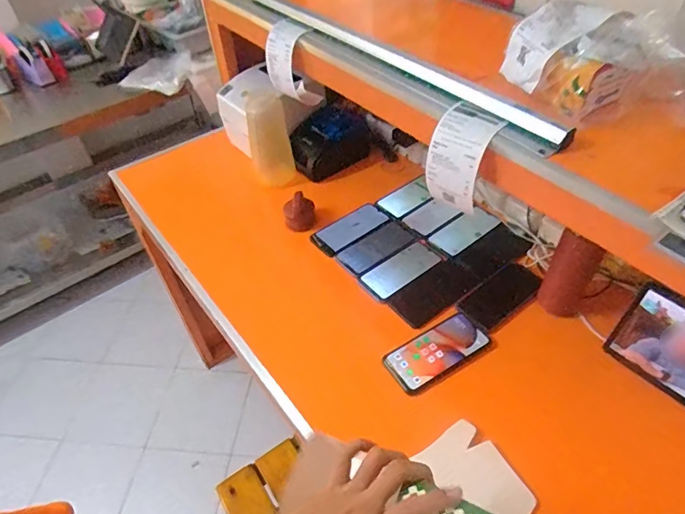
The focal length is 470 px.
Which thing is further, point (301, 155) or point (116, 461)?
point (116, 461)

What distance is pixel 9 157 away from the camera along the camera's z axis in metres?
1.434

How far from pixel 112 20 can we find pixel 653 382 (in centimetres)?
165.5

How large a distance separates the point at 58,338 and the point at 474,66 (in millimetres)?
1727

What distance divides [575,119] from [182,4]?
1426 millimetres

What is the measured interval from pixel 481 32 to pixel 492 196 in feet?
1.012

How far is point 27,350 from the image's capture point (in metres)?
1.725

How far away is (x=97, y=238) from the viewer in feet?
6.011

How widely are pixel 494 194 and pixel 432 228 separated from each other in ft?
0.485

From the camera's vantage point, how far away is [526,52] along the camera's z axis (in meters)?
0.588

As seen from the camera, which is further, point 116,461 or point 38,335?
point 38,335

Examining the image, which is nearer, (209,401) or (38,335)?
(209,401)

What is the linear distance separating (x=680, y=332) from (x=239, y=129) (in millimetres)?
1043

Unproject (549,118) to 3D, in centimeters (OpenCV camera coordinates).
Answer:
(26.2, -17.5, 59.0)

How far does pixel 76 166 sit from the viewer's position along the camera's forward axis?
1.815m

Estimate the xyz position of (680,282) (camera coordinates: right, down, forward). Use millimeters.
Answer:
(383, 29, 529)

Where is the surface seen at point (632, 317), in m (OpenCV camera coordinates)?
(0.416, 0.087, 0.668)

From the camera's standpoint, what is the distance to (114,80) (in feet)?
5.374

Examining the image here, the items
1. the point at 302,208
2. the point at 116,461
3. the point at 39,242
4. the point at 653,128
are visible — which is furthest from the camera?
the point at 39,242

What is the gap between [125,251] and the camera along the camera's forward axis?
1.844 metres

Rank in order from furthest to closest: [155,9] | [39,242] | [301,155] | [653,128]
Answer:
[39,242]
[155,9]
[301,155]
[653,128]

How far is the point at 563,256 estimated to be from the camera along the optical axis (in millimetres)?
708

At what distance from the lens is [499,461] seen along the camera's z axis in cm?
62.5
